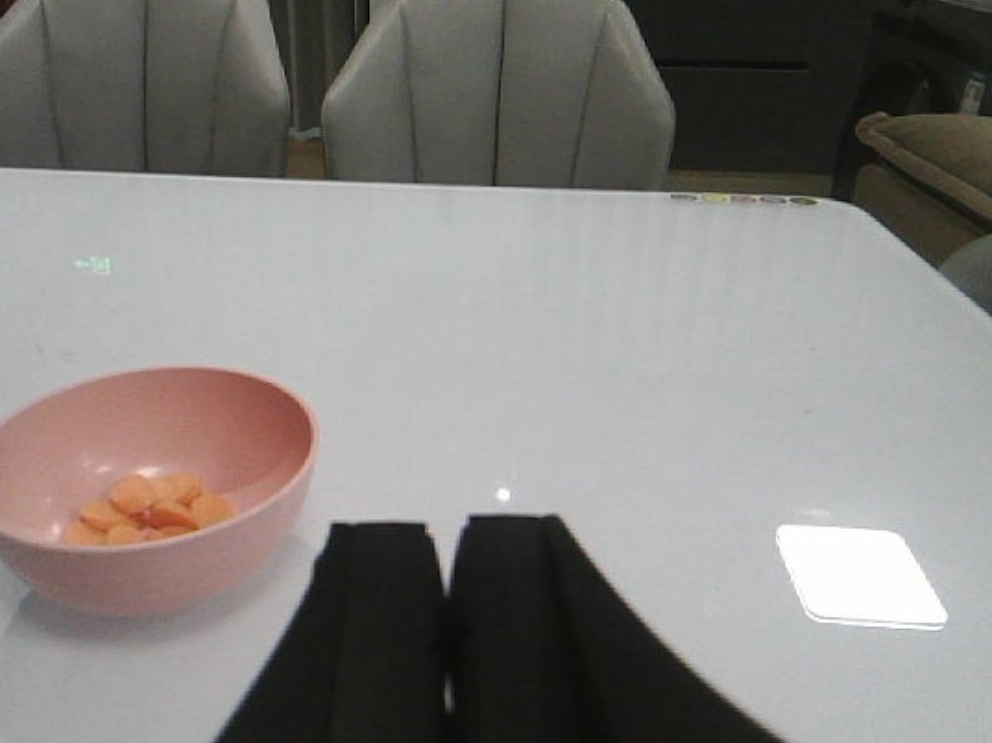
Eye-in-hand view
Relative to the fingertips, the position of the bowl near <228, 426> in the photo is higher.
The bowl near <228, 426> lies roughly 31.8 cm from the fingertips.
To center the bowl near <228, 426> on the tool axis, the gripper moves 9.6 cm left and 11.4 cm down.
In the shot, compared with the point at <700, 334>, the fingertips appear lower.
